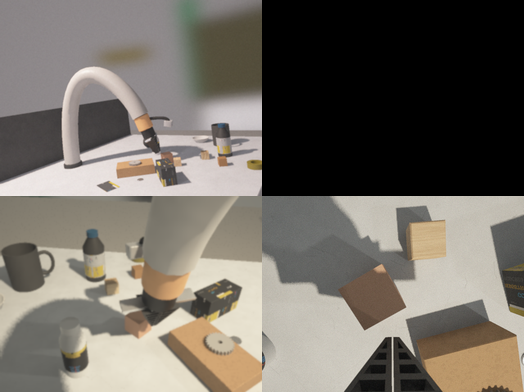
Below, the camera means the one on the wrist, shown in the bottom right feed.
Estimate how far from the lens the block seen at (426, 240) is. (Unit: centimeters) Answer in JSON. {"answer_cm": 12.4}
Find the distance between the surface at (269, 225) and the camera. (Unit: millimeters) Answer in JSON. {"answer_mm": 145}
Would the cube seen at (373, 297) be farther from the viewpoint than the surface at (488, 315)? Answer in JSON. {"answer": false}
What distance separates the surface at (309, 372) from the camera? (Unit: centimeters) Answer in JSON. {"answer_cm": 17.4}
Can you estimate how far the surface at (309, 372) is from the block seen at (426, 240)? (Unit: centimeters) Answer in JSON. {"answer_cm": 19.1}
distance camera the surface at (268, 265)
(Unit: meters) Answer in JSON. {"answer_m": 0.152}
